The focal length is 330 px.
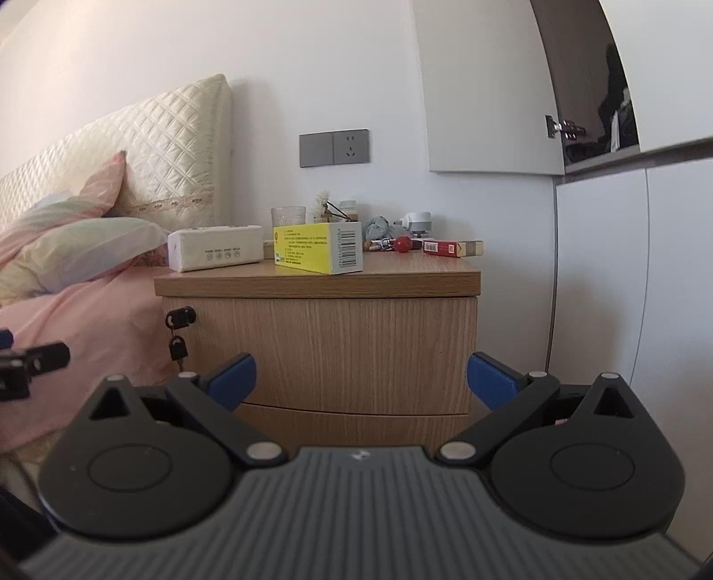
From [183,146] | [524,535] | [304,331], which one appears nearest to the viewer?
[524,535]

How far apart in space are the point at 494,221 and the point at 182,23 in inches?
44.45

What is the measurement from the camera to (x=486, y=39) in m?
0.632

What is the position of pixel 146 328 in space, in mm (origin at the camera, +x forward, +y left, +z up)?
(427, 331, -80)

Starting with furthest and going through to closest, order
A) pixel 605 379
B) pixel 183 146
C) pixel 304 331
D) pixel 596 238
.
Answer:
pixel 183 146, pixel 596 238, pixel 304 331, pixel 605 379

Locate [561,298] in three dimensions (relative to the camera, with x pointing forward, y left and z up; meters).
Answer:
(0.704, -0.485, -0.055)

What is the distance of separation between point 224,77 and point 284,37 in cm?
19.9

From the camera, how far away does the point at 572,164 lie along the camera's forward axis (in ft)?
2.047

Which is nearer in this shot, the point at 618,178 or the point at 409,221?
the point at 618,178

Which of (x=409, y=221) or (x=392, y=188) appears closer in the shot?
(x=409, y=221)

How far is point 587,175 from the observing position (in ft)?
1.902

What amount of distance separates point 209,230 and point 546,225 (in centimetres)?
72.9

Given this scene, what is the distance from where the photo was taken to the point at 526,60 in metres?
0.628

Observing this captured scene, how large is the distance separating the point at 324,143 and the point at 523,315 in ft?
2.122

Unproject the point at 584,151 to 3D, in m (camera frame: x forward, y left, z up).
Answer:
(0.596, -0.510, 0.285)

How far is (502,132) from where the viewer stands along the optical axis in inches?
26.60

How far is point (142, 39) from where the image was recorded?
736mm

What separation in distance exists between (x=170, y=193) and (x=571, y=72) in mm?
1047

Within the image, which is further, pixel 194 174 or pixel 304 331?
pixel 194 174

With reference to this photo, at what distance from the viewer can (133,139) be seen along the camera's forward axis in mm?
667

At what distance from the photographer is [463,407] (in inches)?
13.46

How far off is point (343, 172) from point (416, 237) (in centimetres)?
23.5

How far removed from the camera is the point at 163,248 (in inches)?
21.22
